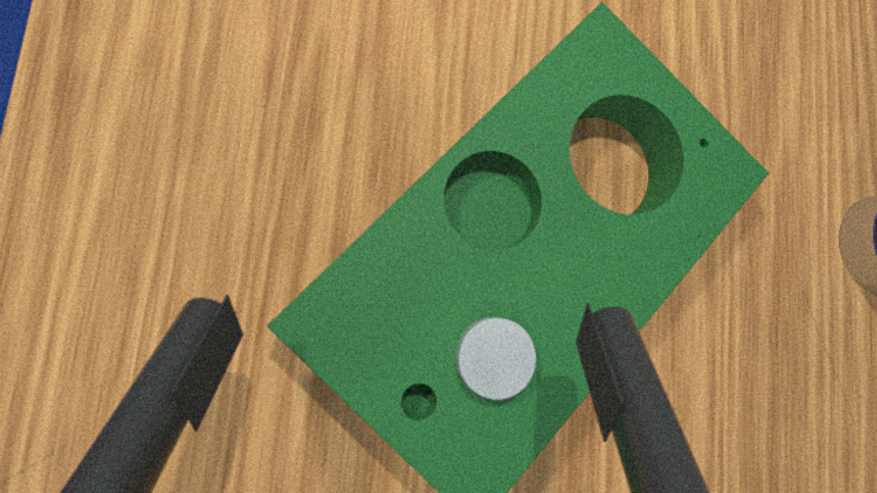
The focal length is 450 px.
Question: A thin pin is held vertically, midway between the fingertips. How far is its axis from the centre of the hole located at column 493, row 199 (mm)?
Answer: 54

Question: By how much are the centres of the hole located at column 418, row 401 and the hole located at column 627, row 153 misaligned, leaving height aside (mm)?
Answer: 124

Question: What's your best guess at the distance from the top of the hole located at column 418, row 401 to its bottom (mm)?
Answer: 10

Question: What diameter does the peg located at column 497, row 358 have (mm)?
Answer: 27

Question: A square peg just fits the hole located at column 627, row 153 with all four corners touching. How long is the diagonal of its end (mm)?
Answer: 49

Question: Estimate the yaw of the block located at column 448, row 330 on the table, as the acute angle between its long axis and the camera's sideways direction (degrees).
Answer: 46

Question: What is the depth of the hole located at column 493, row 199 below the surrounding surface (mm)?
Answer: 11

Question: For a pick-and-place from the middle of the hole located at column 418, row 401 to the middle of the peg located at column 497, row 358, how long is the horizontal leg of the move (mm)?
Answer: 30

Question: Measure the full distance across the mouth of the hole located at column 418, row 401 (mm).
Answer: 12

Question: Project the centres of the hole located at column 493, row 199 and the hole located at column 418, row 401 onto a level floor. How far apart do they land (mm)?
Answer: 77

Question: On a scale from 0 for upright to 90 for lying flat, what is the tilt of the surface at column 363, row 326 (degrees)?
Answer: 90

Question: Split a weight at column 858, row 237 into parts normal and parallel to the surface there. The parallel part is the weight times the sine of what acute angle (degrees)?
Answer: 90

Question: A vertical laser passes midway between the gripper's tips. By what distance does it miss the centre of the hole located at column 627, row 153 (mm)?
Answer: 109

